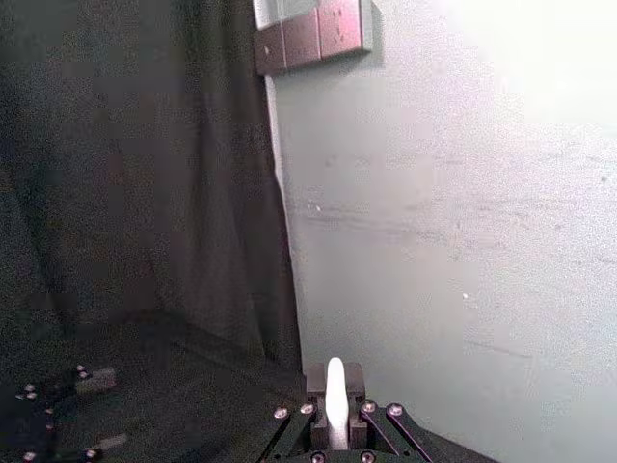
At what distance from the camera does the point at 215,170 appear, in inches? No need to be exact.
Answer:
33
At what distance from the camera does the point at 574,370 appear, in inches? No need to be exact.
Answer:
24
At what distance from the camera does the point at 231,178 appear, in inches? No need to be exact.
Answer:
34
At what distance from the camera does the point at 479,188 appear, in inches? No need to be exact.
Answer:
25
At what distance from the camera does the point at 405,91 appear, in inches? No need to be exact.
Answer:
26
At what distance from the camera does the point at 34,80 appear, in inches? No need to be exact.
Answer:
25
